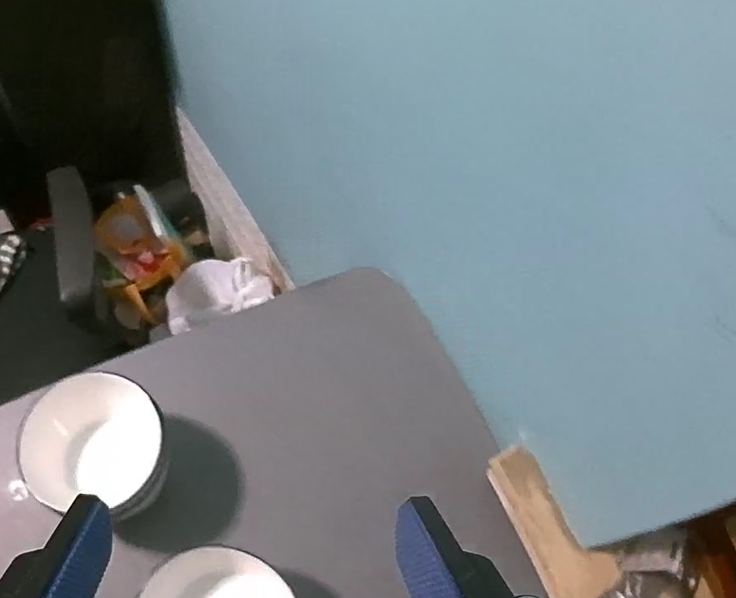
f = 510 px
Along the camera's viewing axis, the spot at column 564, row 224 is 28.6 cm out.
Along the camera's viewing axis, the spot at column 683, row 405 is 24.0 cm out.
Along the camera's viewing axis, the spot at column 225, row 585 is 31.7 cm out.
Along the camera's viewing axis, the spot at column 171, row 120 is 107.4 cm out.
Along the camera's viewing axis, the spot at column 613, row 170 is 23.8 cm out.
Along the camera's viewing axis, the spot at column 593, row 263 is 27.6 cm out.
